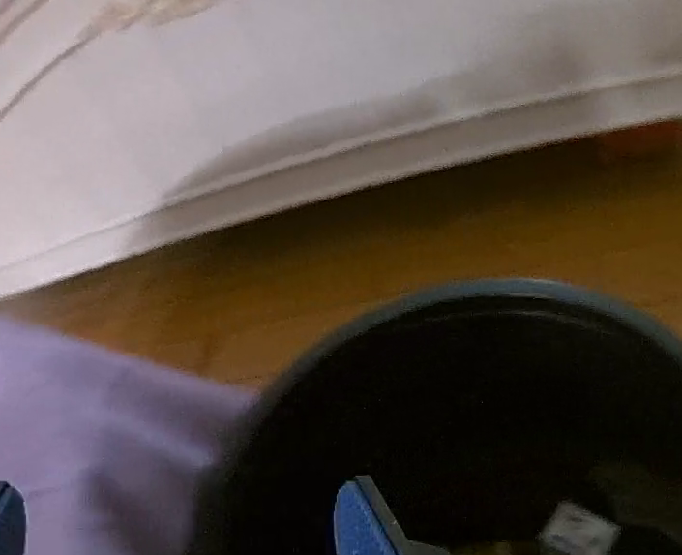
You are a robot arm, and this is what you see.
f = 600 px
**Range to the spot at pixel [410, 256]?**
106 centimeters.

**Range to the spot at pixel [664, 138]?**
102 centimeters.

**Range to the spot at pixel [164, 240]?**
108 centimeters.

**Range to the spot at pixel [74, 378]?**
25 centimeters.

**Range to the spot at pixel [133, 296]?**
125 centimeters.

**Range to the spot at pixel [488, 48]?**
84 centimeters.

